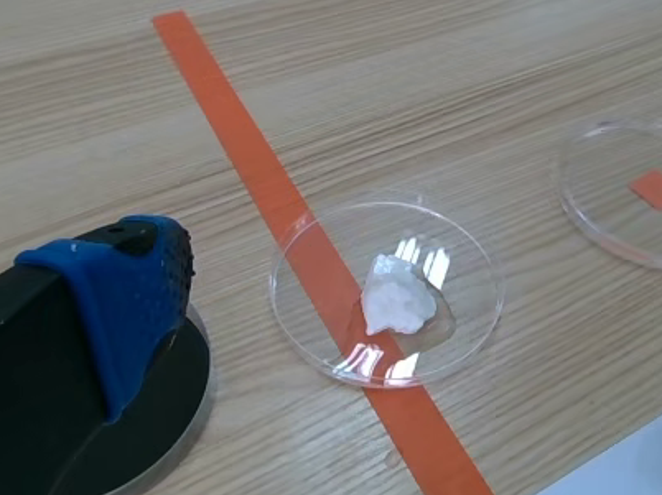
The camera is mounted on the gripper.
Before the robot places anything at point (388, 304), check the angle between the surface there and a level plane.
~28°
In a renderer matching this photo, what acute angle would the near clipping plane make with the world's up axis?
~51°
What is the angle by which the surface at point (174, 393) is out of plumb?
~83°
